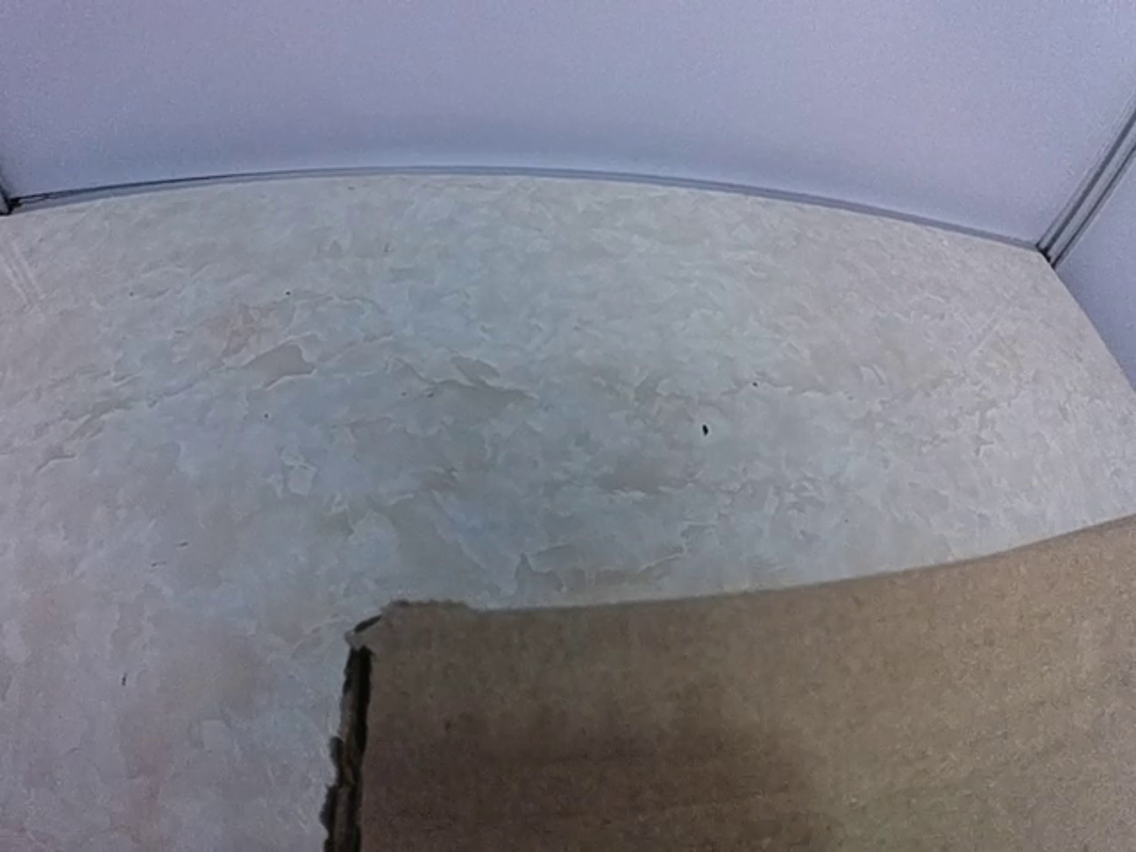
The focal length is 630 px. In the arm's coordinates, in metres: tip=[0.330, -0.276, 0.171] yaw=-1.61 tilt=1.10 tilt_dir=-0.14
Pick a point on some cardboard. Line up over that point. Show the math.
Cardboard: at (932, 709)
Where the gripper would land: (506, 788)
Offset right in the picture ≈ 0.208 m
Offset up in the picture ≈ 0.020 m
Picture right, in the arm's axes = (cos(yaw), sin(yaw)) = (cos(-1.61), sin(-1.61)) = (-0.039, -0.999)
Picture up, in the arm's axes = (-sin(yaw), cos(yaw)) = (0.999, -0.039)
Move = offset right × picture right + offset up × picture up = 0.208 × (-0.039, -0.999) + 0.020 × (0.999, -0.039) = (0.012, -0.209) m
Target = tip + move = (0.330, -0.276) + (0.012, -0.209) = (0.342, -0.485) m
Distance to move = √(0.012² + (-0.209)²) = 0.209 m
Lined up to begin with (within 0.02 m)? 0.209 ≥ 0.02, so no
